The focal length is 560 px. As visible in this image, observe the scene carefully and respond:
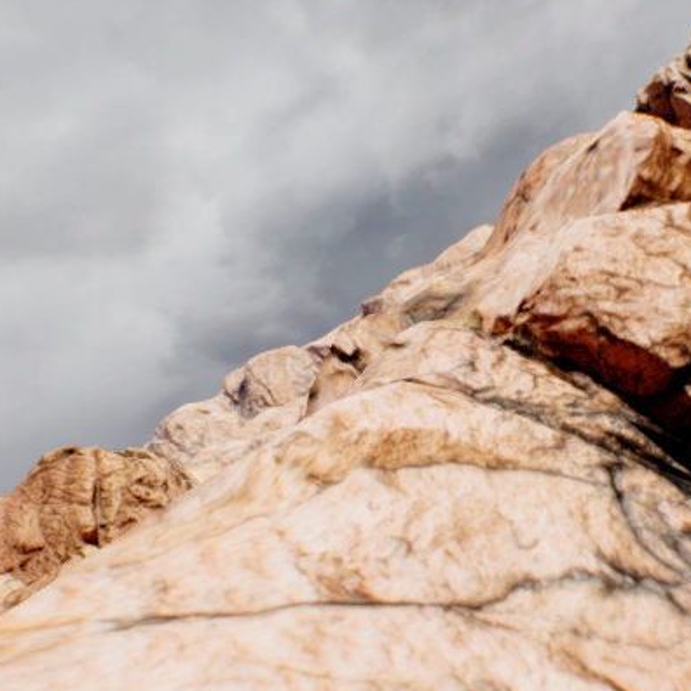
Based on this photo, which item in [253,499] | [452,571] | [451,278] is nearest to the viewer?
[452,571]

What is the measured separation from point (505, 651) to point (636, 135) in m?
14.9

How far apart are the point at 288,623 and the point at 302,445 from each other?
12.7 ft

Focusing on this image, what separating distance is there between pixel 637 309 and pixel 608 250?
5.95 feet

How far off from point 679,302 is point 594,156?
773 cm

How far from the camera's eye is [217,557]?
8.20 metres

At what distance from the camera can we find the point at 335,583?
24.4 feet

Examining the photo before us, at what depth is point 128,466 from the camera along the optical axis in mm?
65309

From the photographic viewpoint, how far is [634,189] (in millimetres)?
15509

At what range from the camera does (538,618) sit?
736 centimetres

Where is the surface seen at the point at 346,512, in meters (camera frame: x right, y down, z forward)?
(0.06, 2.79, 9.19)

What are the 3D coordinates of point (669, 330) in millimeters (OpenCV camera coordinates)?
(7157, -315, 11596)

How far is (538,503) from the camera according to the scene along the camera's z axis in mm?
9626

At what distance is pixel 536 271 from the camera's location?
46.9ft

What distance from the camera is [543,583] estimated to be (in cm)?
800

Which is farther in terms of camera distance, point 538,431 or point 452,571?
point 538,431

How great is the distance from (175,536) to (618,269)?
1088 cm

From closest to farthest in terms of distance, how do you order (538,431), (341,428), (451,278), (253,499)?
1. (253,499)
2. (341,428)
3. (538,431)
4. (451,278)

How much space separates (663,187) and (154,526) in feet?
51.1

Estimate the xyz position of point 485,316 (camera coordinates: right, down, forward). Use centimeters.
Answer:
(395, -77, 1515)

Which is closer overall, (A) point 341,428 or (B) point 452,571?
(B) point 452,571

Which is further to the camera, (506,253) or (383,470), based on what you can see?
(506,253)

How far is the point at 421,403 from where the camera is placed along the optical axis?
11.4 m
